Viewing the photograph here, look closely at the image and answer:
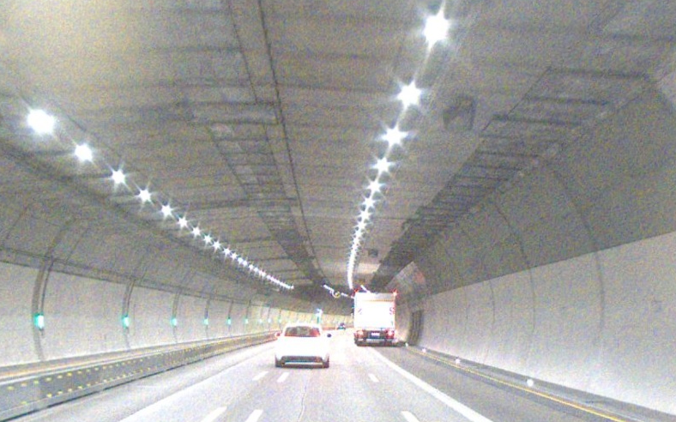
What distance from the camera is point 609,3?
54.2ft

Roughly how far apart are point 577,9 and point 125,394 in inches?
568

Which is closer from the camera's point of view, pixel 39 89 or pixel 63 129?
pixel 39 89

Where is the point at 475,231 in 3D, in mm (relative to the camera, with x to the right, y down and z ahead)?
(4735, 676, 47780)

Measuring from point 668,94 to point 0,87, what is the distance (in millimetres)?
10471

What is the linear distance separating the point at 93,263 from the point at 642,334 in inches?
1287

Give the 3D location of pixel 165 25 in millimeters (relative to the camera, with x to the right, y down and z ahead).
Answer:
(-2281, -2343, 18645)

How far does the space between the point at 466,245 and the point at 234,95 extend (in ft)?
95.5

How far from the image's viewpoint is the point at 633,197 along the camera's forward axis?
1009 inches

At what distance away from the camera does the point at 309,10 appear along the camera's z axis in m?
17.8

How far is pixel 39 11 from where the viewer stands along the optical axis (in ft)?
57.7

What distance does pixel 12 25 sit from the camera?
18.1 meters

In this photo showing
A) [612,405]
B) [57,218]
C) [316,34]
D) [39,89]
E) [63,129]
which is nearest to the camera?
[316,34]

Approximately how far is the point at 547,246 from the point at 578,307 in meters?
3.11

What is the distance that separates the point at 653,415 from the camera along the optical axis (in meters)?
22.3

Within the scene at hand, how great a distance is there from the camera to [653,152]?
2289 centimetres

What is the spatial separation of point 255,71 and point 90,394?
28.0 ft

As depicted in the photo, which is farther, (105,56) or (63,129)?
(63,129)

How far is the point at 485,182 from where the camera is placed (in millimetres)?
36385

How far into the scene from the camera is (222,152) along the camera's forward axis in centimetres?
3229

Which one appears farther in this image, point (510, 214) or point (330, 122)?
point (510, 214)

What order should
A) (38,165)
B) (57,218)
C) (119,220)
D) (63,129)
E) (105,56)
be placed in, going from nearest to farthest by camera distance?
(105,56), (63,129), (38,165), (57,218), (119,220)

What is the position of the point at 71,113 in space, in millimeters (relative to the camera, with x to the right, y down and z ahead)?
(-4842, -1681, 25404)
